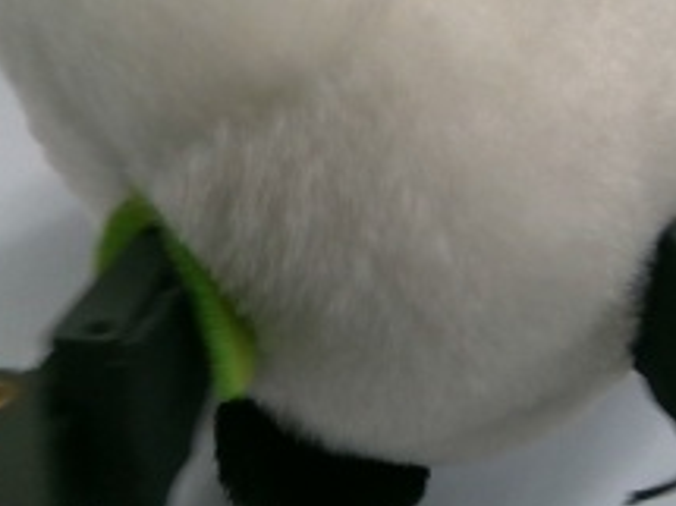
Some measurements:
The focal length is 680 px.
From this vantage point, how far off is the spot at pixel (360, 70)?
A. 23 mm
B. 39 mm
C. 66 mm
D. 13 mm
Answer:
C.
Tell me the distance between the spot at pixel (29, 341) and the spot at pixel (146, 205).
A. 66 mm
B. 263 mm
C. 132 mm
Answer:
A.
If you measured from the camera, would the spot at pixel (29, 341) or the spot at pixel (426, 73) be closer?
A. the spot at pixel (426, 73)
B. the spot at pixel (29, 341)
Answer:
A.
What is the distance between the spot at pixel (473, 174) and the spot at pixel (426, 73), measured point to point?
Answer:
11 mm.
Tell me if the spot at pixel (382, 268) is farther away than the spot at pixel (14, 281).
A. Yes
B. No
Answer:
B.
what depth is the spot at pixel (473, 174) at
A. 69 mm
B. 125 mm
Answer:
A.
